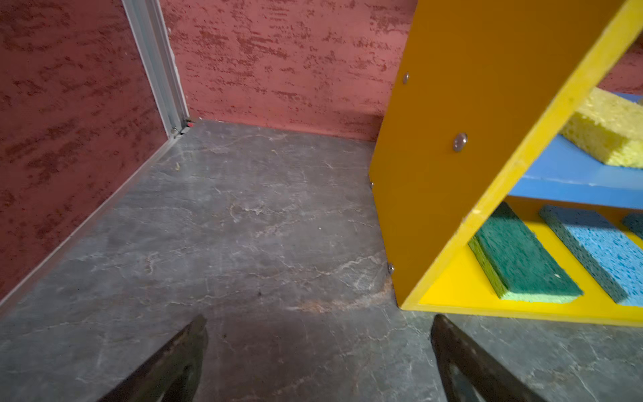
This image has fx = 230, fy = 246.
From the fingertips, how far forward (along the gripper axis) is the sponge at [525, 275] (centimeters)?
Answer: 9.5
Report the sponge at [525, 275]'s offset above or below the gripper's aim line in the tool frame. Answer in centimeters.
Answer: down by 6.6
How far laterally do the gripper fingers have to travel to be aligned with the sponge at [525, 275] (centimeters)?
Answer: right by 19.5
